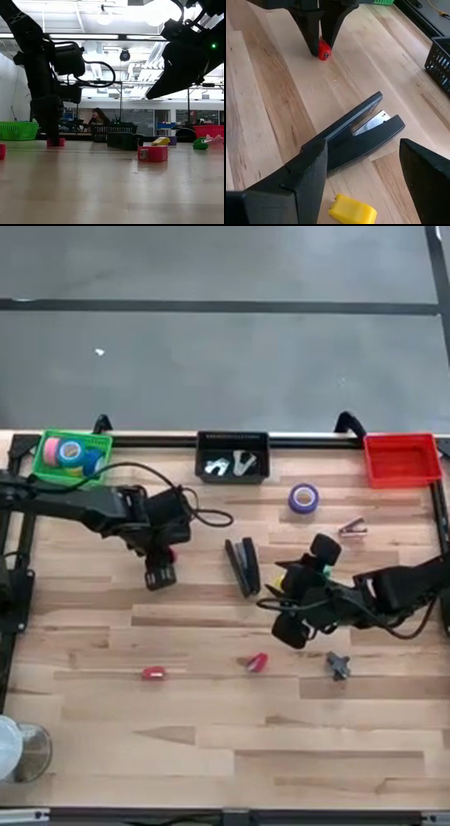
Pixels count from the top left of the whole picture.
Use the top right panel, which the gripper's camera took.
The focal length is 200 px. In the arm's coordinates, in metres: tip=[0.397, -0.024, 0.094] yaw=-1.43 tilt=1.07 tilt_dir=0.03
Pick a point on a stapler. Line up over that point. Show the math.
Stapler: pixel (356, 132)
Going straight down, the gripper lands at: (340, 198)
Error right in the image ≈ 0.014 m
Error up in the image ≈ 0.066 m
Image right, in the arm's axes = (cos(yaw), sin(yaw)) = (cos(-1.43), sin(-1.43)) = (0.140, -0.990)
Image up, in the arm's axes = (-sin(yaw), cos(yaw)) = (0.990, 0.140)
Move = error right * image right + error up * image up = 0.014 * (0.140, -0.990) + 0.066 * (0.990, 0.140) = (0.067, -0.005) m
Target = tip + move = (0.397, -0.024) + (0.067, -0.005) = (0.464, -0.029) m
Length of the move = sqrt(0.067^2 + (-0.005)^2) = 0.067 m
Lined up before the move (within 0.02 m)? 0.067 >= 0.02, so no
